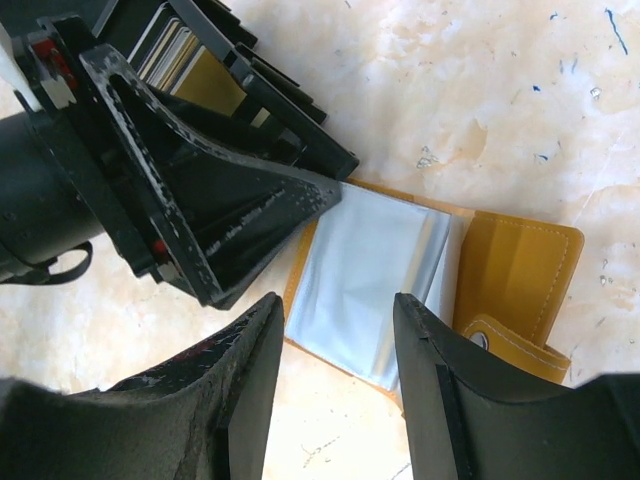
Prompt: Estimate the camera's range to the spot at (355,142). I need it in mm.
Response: ~254 mm.

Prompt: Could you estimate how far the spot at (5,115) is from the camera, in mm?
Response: ~539 mm.

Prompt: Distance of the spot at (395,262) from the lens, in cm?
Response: ~20.9 cm.

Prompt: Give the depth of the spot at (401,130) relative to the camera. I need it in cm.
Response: ~23.8 cm.

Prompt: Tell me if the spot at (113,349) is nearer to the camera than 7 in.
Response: Nope.

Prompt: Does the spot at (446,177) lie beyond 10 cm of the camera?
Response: Yep.

